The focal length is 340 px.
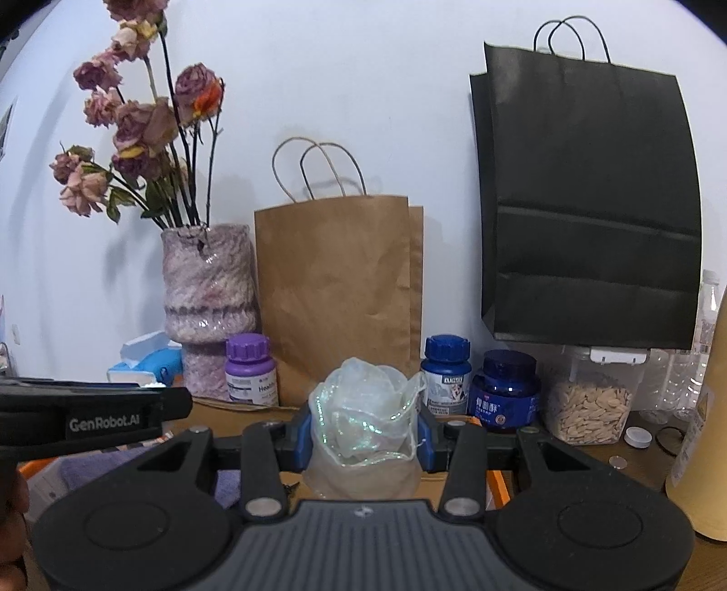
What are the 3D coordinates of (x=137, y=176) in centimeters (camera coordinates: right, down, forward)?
(-25.5, -17.1, 28.8)

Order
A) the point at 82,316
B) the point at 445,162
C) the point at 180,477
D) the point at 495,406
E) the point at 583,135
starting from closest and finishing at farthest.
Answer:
the point at 180,477, the point at 583,135, the point at 495,406, the point at 445,162, the point at 82,316

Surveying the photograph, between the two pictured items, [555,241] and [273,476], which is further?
[555,241]

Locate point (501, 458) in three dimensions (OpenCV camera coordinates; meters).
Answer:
(0.041, 0.039, 0.090)

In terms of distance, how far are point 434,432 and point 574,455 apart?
0.144 feet

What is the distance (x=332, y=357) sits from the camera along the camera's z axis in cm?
38.6

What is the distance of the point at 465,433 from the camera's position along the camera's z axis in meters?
0.09

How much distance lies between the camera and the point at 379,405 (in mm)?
113

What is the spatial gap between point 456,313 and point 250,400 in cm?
27.6

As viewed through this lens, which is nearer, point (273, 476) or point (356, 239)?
point (273, 476)

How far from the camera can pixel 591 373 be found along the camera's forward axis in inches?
11.58

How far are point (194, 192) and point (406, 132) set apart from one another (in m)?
0.27

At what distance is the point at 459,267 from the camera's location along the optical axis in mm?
409

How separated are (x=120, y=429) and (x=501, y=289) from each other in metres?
0.30

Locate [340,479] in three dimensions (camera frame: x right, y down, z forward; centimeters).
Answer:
(-0.8, 5.0, 10.4)

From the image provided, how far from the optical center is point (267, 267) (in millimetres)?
412

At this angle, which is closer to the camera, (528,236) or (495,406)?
(528,236)

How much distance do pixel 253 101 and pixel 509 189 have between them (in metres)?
0.40

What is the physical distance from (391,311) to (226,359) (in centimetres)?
20.4

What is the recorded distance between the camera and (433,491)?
0.837 feet

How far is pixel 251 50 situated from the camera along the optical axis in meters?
0.39

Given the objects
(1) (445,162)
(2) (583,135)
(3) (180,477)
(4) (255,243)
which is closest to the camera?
(3) (180,477)

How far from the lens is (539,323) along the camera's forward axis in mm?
289
